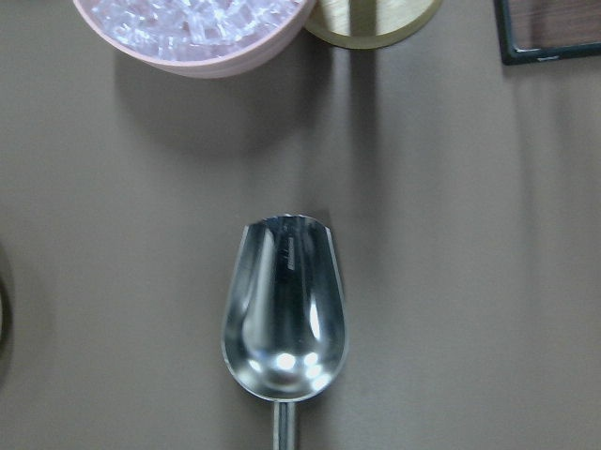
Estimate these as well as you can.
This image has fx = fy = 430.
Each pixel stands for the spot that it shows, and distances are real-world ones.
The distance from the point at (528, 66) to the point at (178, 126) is 29.4 cm.
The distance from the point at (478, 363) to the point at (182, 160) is 29.2 cm.
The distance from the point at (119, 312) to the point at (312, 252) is 17.8 cm.
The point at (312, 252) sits 33.1 cm from the camera.
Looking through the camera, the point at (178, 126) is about 38.0 cm away.
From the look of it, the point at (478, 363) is 33.3 cm from the camera.
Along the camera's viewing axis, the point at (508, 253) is 33.7 cm out.
